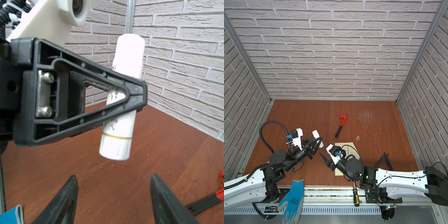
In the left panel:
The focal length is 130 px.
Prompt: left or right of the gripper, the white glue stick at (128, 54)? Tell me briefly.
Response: Going by the photo, right.

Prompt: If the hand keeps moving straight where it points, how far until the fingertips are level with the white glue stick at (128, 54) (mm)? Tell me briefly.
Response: 41 mm from the fingertips.

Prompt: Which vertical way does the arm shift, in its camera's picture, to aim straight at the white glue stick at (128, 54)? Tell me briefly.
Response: Up, in the camera frame.

